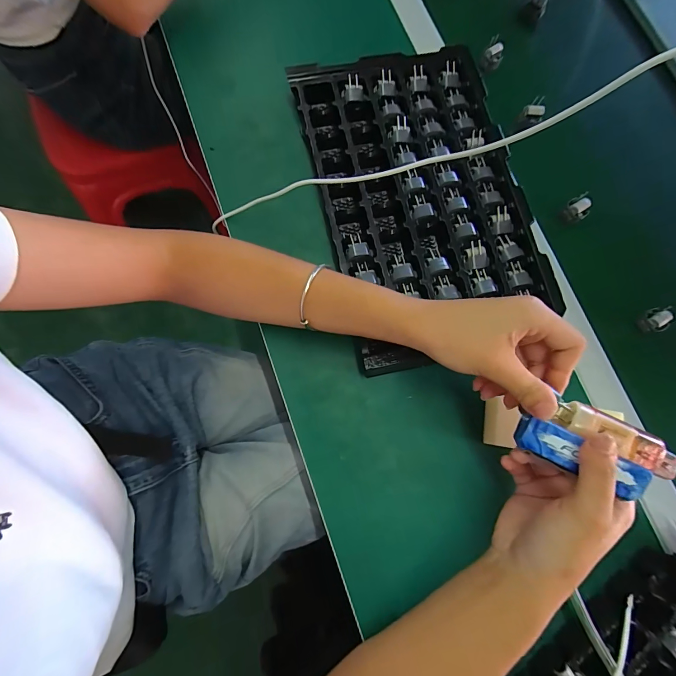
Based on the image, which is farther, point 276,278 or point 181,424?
point 181,424

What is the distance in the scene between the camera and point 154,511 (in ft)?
1.226

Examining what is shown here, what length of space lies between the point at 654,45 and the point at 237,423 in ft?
2.683

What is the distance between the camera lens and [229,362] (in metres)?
0.482

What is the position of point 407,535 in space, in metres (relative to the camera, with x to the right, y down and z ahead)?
(0.062, 0.176, 0.303)

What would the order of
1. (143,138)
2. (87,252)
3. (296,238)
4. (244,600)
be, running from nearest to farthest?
(87,252) < (296,238) < (143,138) < (244,600)

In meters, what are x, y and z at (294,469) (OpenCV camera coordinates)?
(-0.053, 0.160, 0.414)

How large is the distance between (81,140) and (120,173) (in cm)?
7.9

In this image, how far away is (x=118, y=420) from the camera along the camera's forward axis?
38.1cm

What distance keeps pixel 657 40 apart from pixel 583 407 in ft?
2.043

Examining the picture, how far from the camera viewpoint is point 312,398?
33.8 centimetres

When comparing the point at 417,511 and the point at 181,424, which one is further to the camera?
the point at 181,424

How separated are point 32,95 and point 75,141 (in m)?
0.077

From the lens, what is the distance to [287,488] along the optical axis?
1.331ft

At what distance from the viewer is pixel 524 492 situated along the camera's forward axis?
0.289m

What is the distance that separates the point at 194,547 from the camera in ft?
1.274

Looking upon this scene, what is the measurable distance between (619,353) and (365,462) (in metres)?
0.897

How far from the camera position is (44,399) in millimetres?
240

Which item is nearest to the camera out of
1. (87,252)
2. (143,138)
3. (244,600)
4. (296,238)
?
(87,252)

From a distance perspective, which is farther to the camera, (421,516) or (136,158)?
(136,158)

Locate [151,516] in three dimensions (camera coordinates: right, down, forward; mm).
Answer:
(-204, 195, 370)

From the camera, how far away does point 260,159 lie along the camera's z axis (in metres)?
0.391

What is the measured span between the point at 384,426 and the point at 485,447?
0.102 meters
